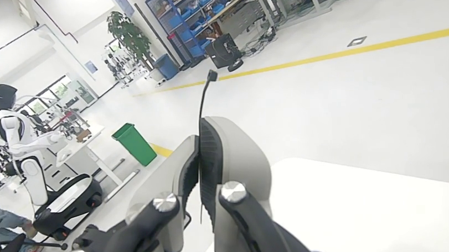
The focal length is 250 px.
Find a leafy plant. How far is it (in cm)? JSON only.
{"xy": [122, 27], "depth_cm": 523.1}
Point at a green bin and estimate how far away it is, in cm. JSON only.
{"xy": [129, 136], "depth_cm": 260.3}
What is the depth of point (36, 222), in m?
2.423
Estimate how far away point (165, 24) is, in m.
4.874
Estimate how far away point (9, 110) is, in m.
2.375
